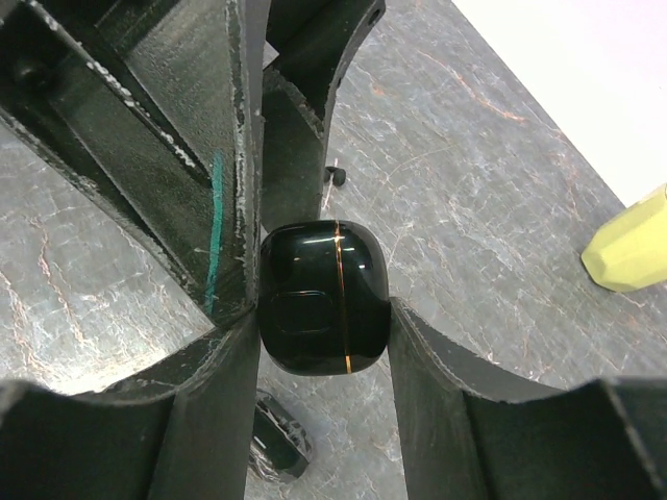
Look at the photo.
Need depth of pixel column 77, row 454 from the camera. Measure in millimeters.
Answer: 43 mm
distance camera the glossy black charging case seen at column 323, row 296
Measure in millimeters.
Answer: 128 mm
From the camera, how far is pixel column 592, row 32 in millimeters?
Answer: 543 mm
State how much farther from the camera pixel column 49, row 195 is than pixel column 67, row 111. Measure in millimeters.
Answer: 219 mm
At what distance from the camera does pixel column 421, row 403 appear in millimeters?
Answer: 91 mm
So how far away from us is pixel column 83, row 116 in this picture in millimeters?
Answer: 96 mm
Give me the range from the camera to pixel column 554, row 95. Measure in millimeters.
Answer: 604 mm
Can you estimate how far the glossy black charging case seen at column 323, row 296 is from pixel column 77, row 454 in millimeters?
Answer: 88 mm
